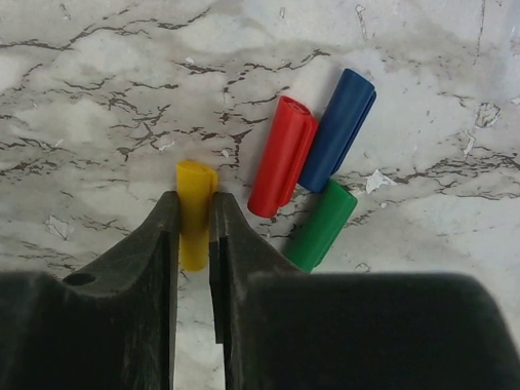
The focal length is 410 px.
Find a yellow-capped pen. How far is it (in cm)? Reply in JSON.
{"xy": [197, 179], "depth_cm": 14.1}
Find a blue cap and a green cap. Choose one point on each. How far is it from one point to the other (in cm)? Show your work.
Blue cap: at (354, 95), depth ~ 12.8 cm
Green cap: at (307, 249), depth ~ 14.8 cm
Difference across the image ~ 5.5 cm
Depth difference = 14.8 - 12.8 = 2.0 cm
Straight-line distance = sqrt(difference across the image**2 + depth difference**2) = sqrt(5.5**2 + 2.0**2) = 5.9 cm
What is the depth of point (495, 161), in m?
0.14
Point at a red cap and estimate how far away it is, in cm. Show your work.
Position in the image: (294, 124)
Edges: (266, 217), (300, 104)
Span in pixels = sqrt((300 - 266)**2 + (217 - 104)**2) = 118 px
True span ~ 4.1 cm
Depth = focal length * true span / span in pixels = 410 * 4.1 / 118 = 14.2 cm
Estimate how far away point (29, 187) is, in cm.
15.3
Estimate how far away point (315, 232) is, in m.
0.15
